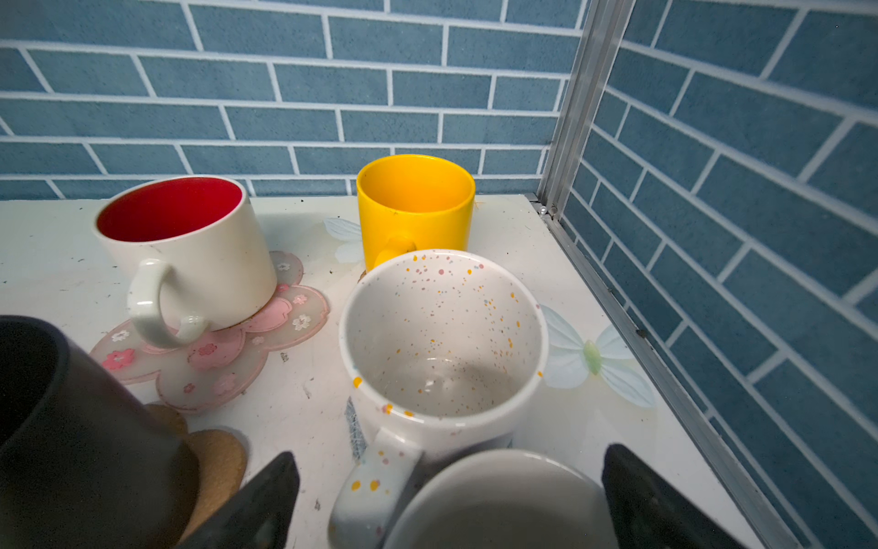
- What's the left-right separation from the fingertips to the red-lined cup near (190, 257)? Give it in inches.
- left: 6.3 inches
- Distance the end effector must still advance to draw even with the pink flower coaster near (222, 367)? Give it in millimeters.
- 108 millimeters
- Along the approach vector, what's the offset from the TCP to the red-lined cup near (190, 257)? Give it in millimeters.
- 116 millimeters
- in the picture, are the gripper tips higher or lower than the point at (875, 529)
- higher
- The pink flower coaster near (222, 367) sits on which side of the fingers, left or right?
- left
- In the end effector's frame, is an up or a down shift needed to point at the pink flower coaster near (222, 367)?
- down
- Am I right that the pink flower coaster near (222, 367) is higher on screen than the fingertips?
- yes
